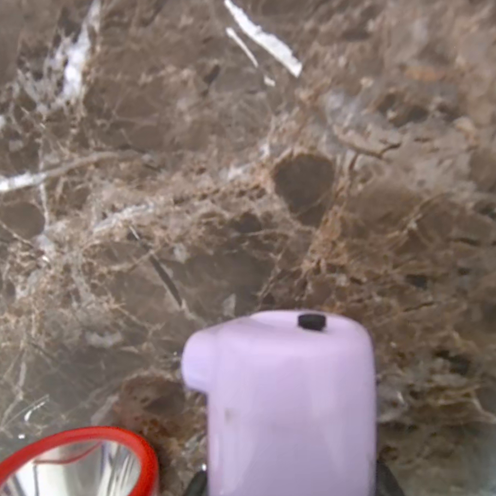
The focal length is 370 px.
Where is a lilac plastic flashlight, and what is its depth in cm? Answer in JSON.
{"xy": [302, 450], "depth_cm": 6.6}
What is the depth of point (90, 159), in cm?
11.2
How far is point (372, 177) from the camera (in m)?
0.087
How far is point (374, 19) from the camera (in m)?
0.082
